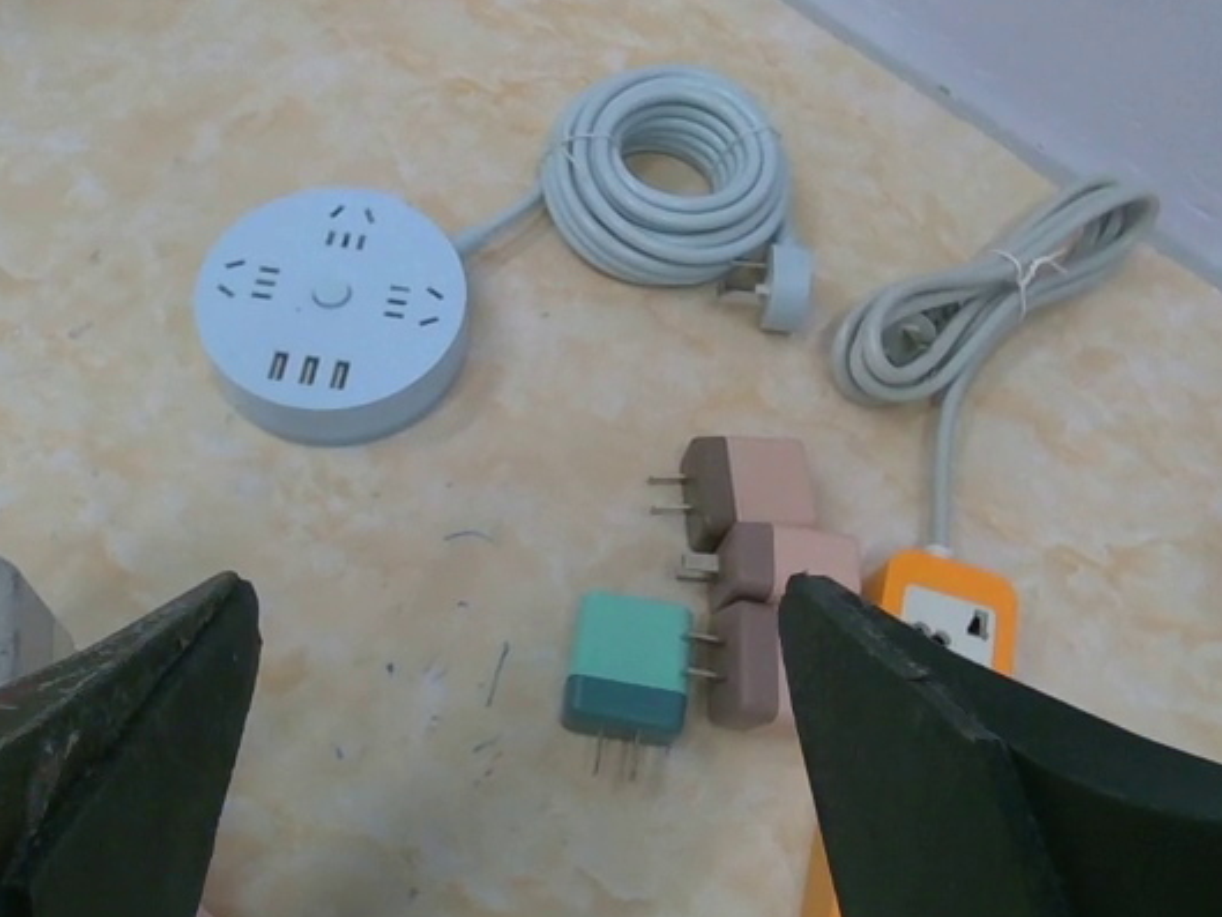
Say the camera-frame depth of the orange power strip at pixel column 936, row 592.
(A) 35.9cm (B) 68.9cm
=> (A)
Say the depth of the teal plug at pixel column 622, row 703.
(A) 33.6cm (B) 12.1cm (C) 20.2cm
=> (A)
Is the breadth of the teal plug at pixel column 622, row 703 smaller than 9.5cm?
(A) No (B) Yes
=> (B)
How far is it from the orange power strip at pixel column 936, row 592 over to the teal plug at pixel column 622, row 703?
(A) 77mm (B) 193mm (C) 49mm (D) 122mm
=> (D)
